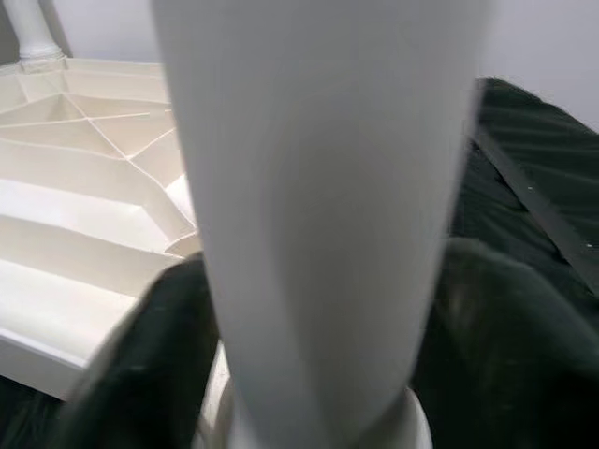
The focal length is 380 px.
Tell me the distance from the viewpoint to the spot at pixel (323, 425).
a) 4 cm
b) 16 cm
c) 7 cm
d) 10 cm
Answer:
c
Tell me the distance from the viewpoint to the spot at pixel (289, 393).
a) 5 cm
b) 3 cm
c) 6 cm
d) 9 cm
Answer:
c
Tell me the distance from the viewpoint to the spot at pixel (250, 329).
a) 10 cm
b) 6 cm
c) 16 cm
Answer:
b
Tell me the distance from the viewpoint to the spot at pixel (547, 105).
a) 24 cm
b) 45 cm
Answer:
b
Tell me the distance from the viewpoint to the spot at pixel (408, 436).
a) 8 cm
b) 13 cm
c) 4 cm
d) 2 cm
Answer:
a
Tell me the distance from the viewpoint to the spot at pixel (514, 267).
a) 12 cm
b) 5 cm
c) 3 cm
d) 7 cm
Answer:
d
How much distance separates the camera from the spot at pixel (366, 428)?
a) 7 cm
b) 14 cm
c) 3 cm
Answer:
a
